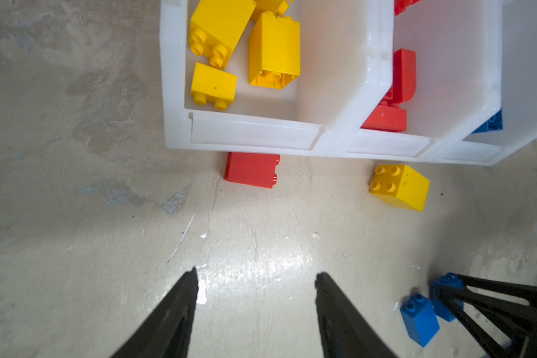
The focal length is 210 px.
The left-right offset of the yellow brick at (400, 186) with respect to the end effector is thirteen centimetres right.
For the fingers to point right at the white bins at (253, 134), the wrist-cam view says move up.
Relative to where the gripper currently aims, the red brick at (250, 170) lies one centimetre left and one centimetre up.
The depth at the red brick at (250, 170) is sixteen centimetres.
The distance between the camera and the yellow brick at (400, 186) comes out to twenty centimetres.
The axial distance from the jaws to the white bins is seven centimetres.
